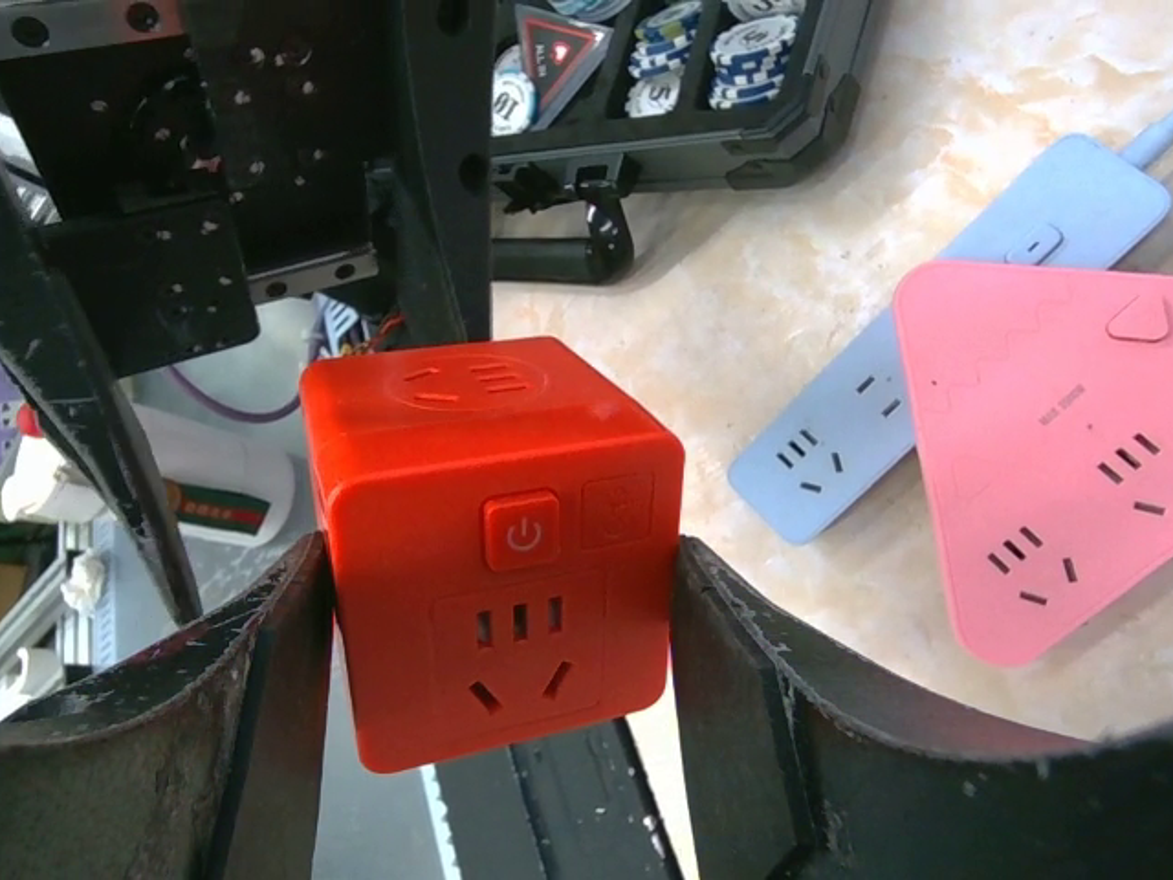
In order to be centred horizontally, the pink triangular power strip near (1113, 384) would have to be shifted to the left.
Compared with the pink triangular power strip near (1113, 384), the orange power strip near (497, 472) is, in distance from the camera, closer.
Carrying the orange power strip near (497, 472) to the pink triangular power strip near (1113, 384) means a horizontal move to the right in the frame.
